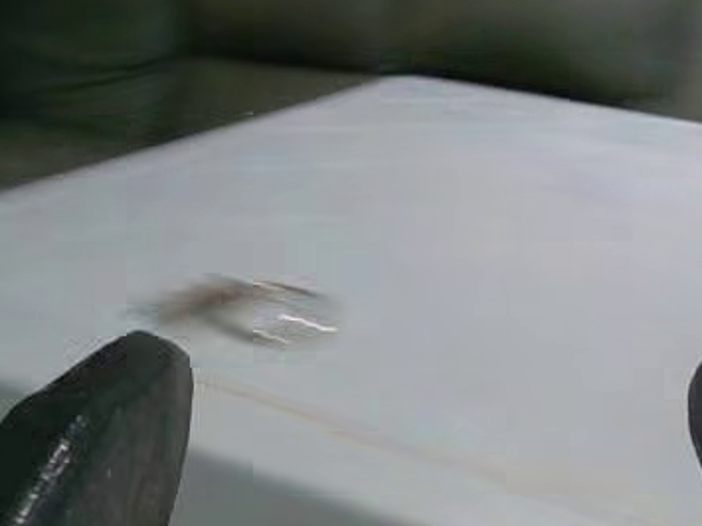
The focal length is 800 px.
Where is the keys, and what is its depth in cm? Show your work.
Pixel: (244, 307)
Edges: (152, 299), (339, 322)
Apparent size = √((339 − 152)² + (322 − 299)²) = 188 px
Real size ≈ 7.3 cm
Distance from the camera = focal length × real size / apparent size = 800 × 7.3 / 188 = 31.1 cm
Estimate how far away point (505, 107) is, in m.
0.80
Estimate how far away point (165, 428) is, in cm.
9.2
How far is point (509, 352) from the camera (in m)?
0.31
